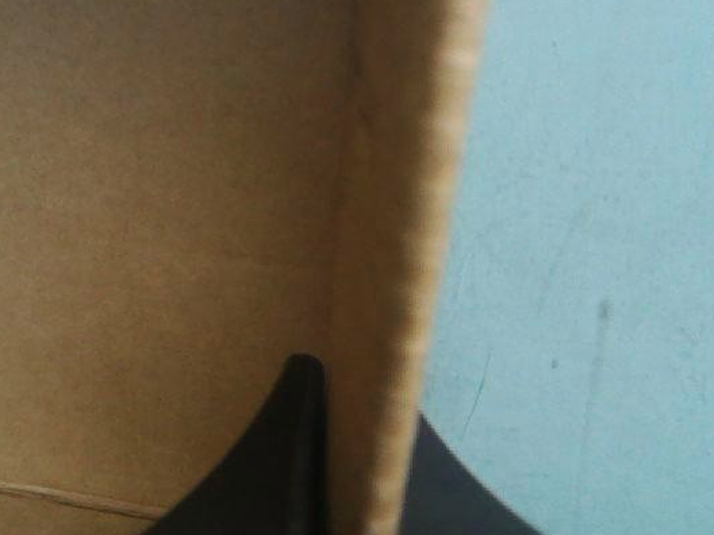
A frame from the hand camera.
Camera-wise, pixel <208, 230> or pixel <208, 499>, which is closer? pixel <208, 499>
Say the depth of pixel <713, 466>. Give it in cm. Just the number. 33.5
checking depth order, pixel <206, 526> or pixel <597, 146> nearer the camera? pixel <206, 526>
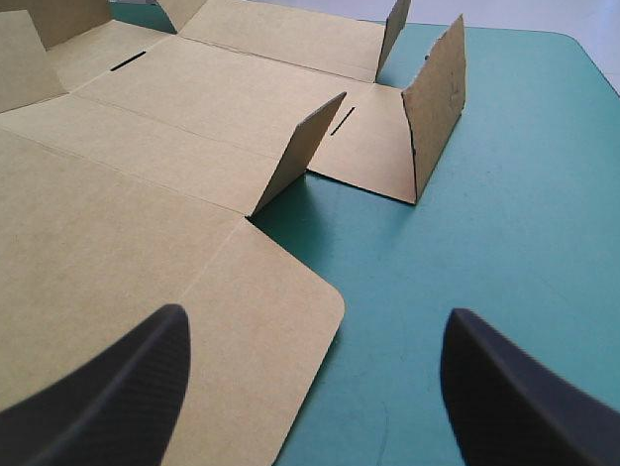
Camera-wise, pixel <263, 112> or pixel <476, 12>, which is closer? pixel <263, 112>
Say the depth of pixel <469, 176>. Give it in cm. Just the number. 44.5
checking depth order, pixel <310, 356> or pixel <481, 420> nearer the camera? pixel <481, 420>
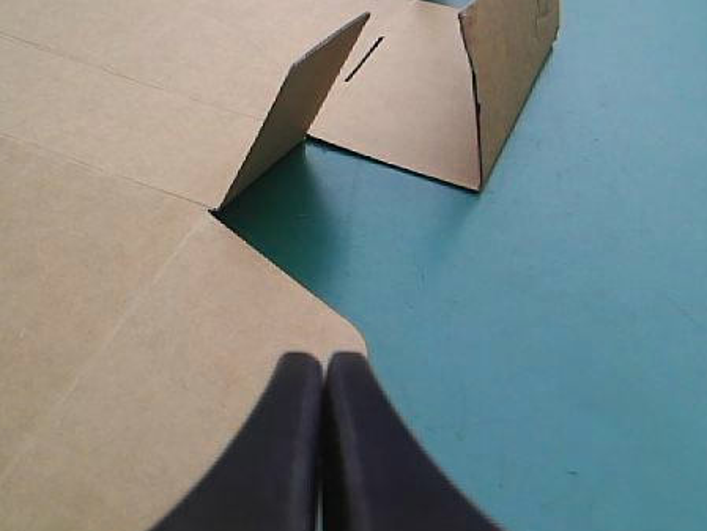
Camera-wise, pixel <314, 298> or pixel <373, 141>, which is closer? pixel <314, 298>
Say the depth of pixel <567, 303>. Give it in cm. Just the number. 36.6
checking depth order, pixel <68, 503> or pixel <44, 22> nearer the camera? pixel <68, 503>
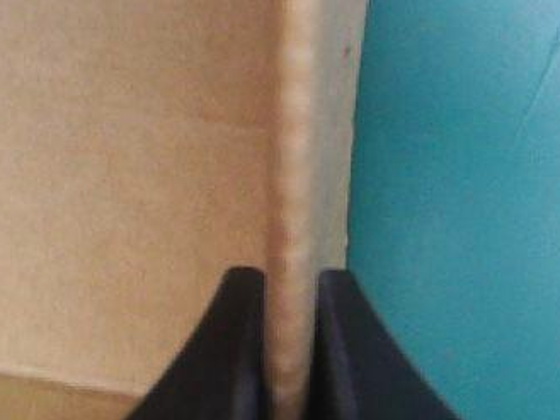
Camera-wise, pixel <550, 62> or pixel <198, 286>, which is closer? pixel <550, 62>
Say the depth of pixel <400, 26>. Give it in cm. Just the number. 19.2
